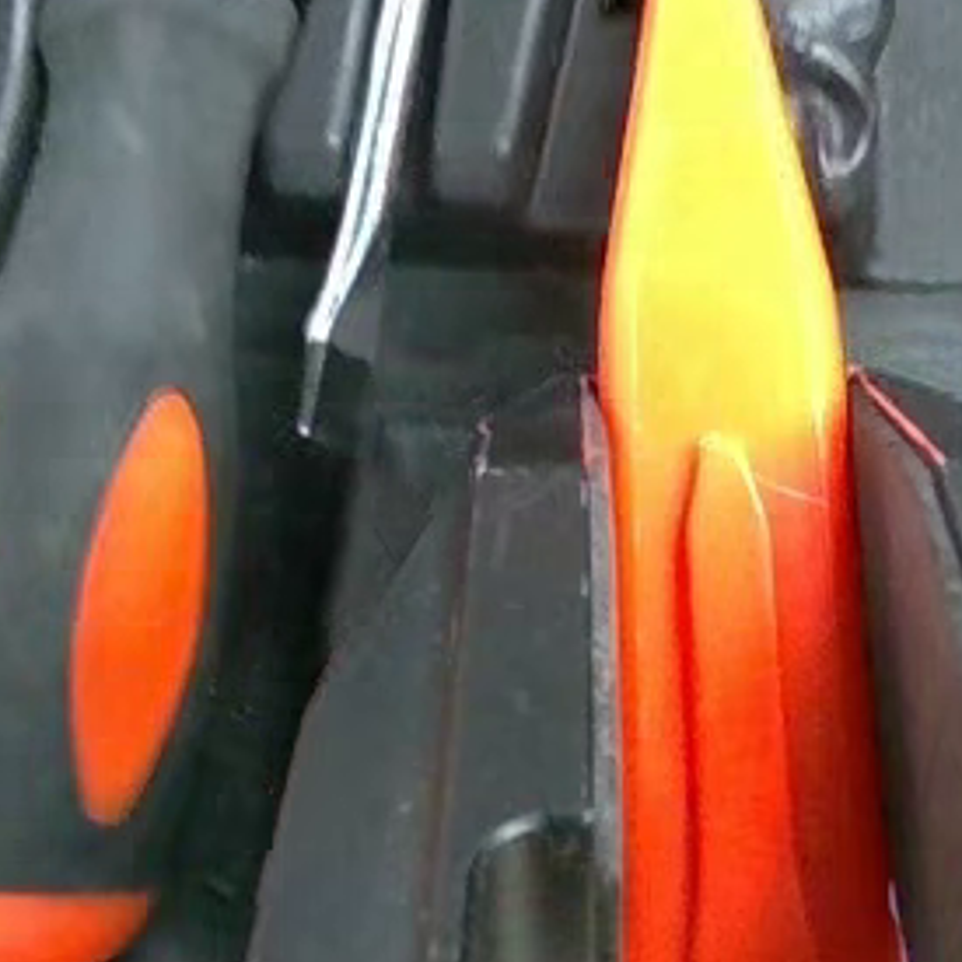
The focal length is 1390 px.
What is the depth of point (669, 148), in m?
0.098
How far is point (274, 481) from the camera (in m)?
0.122
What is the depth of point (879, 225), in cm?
13.5
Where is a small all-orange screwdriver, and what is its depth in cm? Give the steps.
Position in the image: (715, 204)
Edge pixels: (607, 451), (848, 444)
Apparent size = sqrt((848 - 607)**2 + (451 - 444)**2) = 241 px
Physical size ~ 1.5 cm
Distance = focal length * physical size / apparent size = 1390 * 1.5 / 241 = 8.7 cm
